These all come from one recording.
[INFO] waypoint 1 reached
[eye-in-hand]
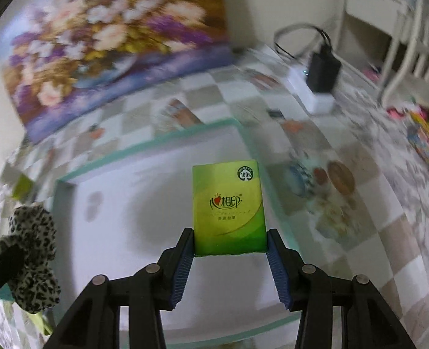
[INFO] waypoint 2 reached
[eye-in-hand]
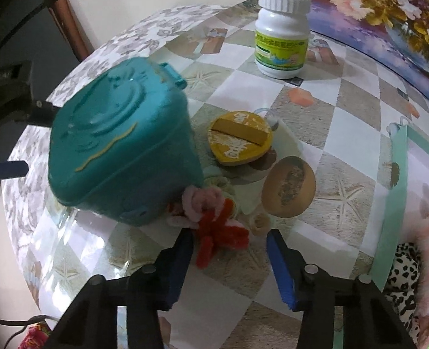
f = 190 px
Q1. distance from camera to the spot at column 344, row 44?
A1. 22.0 cm

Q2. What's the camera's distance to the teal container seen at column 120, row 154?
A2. 6.4 cm

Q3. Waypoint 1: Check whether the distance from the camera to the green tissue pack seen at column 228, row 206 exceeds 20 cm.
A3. no

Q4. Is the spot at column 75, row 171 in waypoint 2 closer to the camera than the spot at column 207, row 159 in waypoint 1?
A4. yes

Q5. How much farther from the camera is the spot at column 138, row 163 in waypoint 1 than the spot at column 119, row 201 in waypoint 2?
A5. 15.9 cm

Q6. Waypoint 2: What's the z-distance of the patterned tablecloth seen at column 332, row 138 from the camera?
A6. 14.5 cm

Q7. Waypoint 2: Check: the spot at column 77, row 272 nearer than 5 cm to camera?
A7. no

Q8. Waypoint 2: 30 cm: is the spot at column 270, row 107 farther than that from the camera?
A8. no

